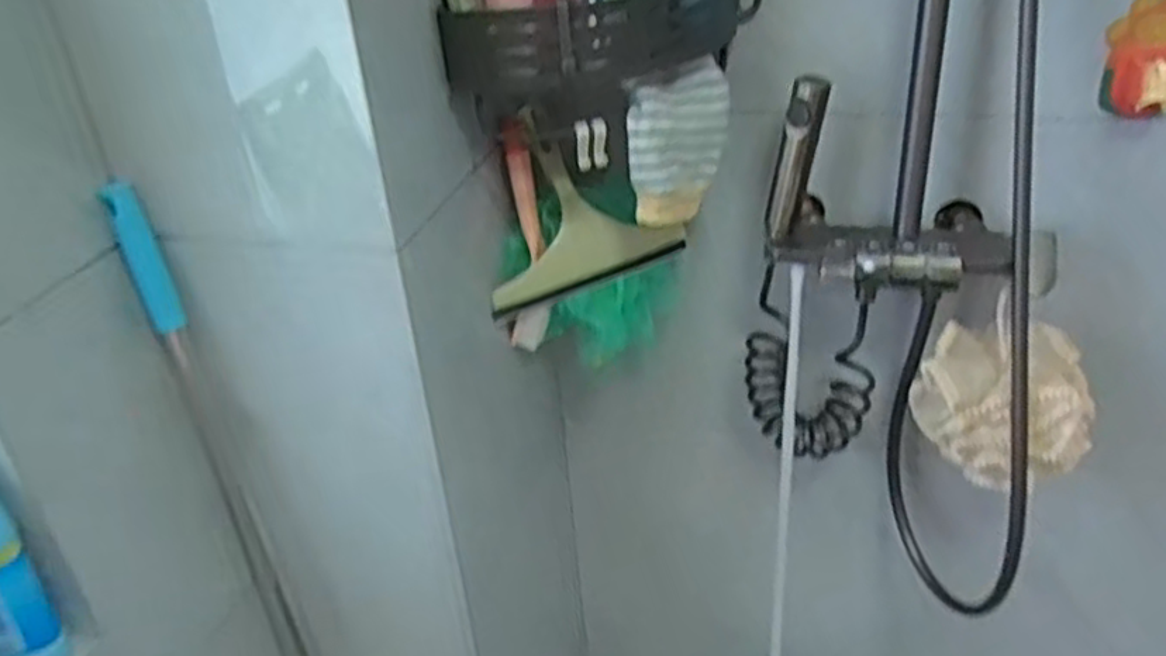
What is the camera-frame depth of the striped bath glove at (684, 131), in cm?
81.2
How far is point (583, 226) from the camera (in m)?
0.89
